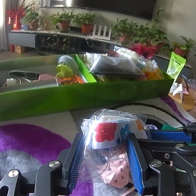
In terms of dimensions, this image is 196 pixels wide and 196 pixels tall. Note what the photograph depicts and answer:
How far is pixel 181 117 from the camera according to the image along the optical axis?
13.91 inches

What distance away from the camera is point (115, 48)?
0.420 metres

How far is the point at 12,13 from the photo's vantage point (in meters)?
1.672

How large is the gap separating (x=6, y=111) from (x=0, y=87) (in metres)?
0.115

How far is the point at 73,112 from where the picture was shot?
1.058 ft

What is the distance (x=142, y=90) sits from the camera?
0.379 metres

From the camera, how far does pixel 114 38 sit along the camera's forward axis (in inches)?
60.69

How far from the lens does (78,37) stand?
5.153 ft

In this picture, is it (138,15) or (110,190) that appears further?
(138,15)

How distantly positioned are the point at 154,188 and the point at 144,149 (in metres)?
0.035

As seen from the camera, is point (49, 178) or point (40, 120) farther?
point (40, 120)

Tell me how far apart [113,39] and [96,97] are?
1.391 meters

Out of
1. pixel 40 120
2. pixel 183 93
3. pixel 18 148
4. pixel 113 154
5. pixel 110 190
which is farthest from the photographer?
pixel 183 93

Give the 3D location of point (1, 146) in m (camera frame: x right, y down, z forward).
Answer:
(-0.184, 0.090, 0.211)

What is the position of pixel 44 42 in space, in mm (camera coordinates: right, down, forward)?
(-753, -780, 1779)

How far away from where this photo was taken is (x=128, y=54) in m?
0.395

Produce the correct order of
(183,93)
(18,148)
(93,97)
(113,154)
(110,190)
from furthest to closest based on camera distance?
(183,93) > (93,97) > (18,148) > (110,190) > (113,154)

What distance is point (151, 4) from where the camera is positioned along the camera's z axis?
125.4cm

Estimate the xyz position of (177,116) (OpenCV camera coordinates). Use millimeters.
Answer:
(228, 53, 355)

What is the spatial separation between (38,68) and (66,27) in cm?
147.8

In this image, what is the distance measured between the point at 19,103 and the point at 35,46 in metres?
1.897

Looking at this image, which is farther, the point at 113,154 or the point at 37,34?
the point at 37,34

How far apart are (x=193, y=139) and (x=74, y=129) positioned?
222 millimetres
